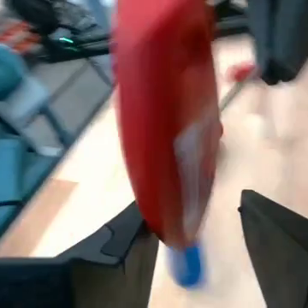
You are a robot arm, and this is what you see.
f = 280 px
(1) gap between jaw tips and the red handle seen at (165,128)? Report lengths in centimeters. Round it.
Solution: It's 6 cm.
